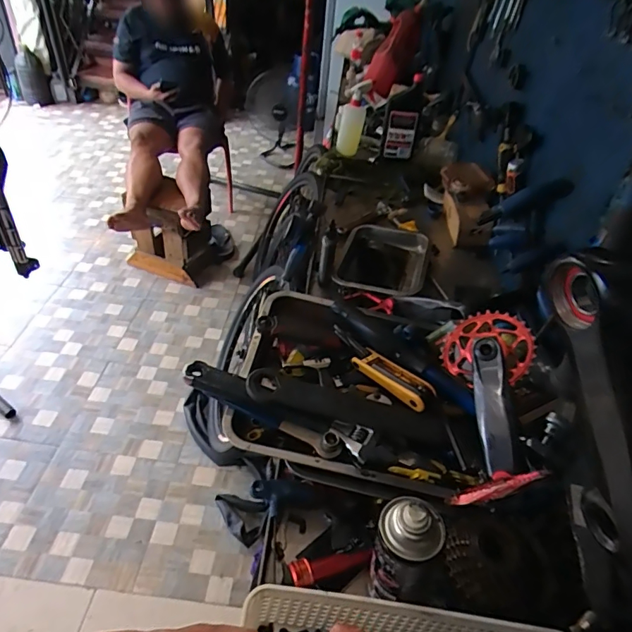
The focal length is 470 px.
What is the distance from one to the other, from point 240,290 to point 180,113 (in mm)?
888

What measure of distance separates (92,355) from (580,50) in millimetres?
1841

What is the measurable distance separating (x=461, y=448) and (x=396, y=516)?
0.198 meters

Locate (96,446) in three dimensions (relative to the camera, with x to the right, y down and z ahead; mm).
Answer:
(-742, 440, 1573)

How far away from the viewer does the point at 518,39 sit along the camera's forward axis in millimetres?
1123

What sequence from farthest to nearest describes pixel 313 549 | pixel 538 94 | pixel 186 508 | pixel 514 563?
1. pixel 186 508
2. pixel 538 94
3. pixel 313 549
4. pixel 514 563

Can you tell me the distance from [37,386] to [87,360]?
197 mm

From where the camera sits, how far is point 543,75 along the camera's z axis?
0.897 m

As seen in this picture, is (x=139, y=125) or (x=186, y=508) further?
(x=139, y=125)

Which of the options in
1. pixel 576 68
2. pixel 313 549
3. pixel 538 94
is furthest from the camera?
pixel 538 94

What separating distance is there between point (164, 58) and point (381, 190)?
1685 millimetres

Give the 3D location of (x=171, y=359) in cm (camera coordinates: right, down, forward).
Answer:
(-58.9, 17.6, 189.2)

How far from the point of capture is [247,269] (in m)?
2.335

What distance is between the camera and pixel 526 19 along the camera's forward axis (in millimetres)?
1078

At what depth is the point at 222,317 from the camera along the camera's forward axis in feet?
7.127

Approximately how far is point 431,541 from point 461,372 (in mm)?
280

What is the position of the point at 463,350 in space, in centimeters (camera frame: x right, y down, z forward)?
(21.1, 5.0, 66.5)

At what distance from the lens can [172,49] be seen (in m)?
2.272

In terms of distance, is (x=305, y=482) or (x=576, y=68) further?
(x=576, y=68)

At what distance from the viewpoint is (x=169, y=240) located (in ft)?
7.262

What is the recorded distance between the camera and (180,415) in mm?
1702

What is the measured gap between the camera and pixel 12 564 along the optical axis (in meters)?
1.296

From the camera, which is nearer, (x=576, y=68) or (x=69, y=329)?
(x=576, y=68)
